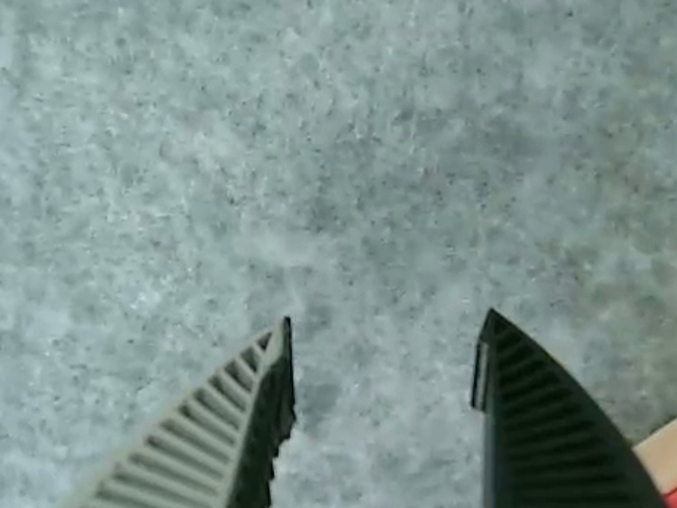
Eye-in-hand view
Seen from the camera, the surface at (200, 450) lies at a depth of 94 mm.
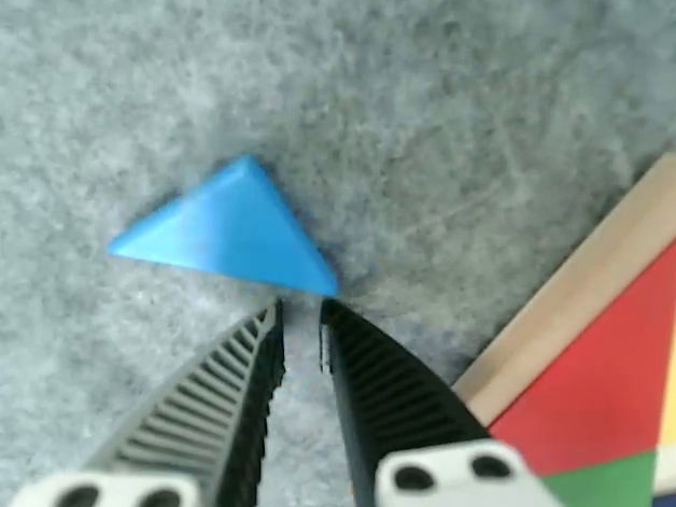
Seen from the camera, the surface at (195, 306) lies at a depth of 115 mm.
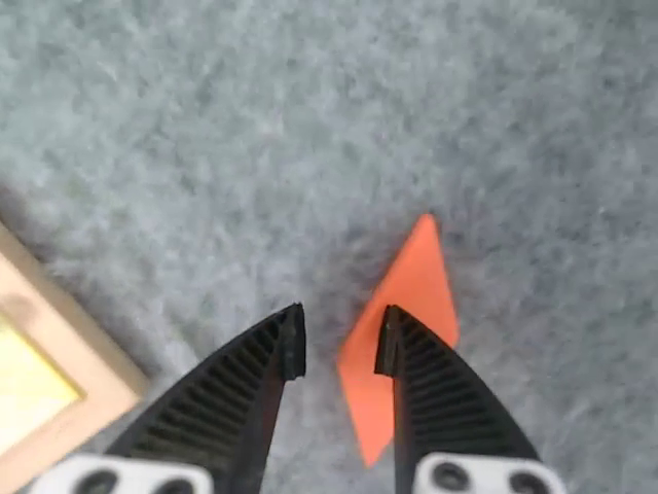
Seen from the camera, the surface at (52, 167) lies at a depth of 116 mm.
